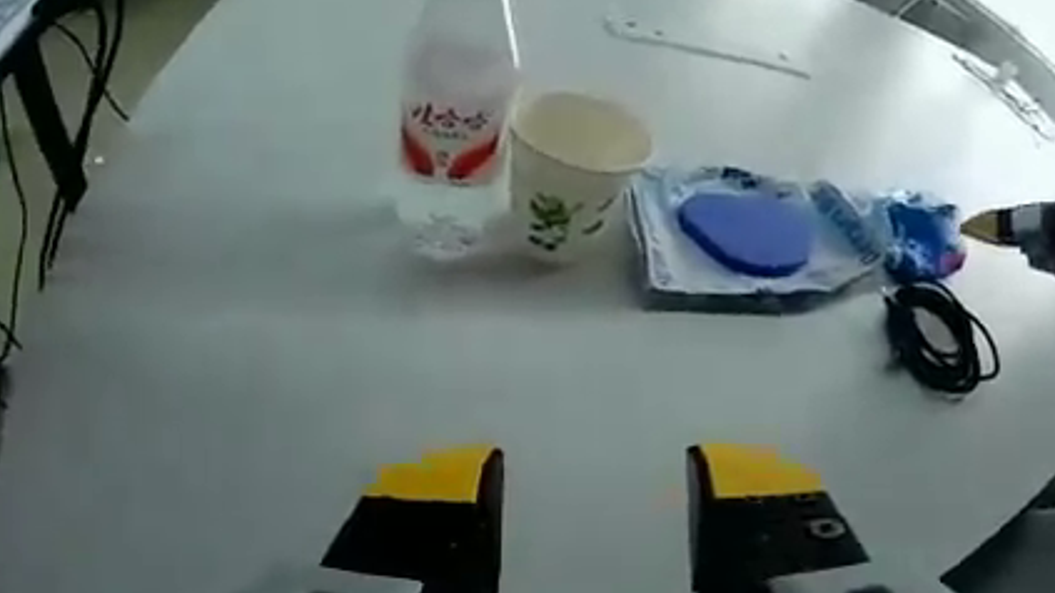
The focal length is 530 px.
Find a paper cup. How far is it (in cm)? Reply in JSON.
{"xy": [577, 175], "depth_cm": 24.9}
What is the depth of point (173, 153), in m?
0.271
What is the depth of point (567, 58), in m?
0.481
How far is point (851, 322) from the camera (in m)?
0.335
